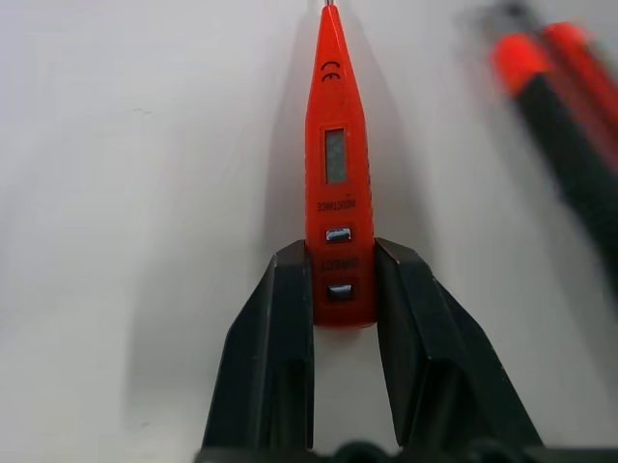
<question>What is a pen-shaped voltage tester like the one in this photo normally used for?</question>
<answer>It is used to check whether a wire or socket has electricity in it.</answer>
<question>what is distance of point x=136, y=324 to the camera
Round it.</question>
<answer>Its depth is about 10cm.</answer>
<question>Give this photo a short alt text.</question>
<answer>Robot gripper holding a slim red tool</answer>
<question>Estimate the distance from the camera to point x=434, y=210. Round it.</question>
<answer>Looks like 11cm.</answer>
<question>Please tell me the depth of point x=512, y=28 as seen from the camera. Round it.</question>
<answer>Close to 12cm.</answer>
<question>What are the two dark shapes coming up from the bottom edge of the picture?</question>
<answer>Black gripper fingers</answer>
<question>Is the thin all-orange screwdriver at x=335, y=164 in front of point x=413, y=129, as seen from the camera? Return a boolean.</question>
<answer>True</answer>
